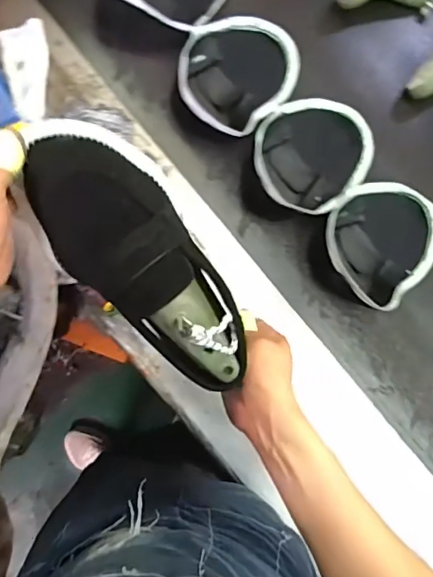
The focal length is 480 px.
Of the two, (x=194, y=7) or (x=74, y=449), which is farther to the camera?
(x=74, y=449)

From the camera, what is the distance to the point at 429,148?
0.86 meters

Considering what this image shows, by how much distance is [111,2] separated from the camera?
74.6cm

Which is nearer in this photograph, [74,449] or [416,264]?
[416,264]

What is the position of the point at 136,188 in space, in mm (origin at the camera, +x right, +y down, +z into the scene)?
(-65, -82, 383)

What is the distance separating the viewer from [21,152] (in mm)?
351

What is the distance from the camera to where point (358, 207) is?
0.77 meters

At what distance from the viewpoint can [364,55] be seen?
0.85 metres

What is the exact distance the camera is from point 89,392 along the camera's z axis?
1355 mm

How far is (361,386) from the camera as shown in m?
0.77

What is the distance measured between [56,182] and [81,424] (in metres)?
1.09

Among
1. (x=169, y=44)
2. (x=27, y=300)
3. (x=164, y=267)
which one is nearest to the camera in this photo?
(x=164, y=267)

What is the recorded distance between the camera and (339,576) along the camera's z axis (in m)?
0.40

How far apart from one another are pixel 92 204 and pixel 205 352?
155mm

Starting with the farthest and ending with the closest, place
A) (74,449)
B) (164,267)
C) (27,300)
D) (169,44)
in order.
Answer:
(74,449) → (169,44) → (27,300) → (164,267)

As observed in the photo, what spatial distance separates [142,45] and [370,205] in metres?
0.46

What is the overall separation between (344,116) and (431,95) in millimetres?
153

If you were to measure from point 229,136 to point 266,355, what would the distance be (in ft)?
1.45

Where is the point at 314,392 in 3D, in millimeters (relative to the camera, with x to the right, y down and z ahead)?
(146, 156, 737)

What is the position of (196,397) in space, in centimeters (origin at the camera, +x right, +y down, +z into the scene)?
(-3.0, 15.5, 69.3)

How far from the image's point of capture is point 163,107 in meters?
0.79

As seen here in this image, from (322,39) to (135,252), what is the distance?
26.56 inches

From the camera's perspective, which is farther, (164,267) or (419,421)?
(419,421)
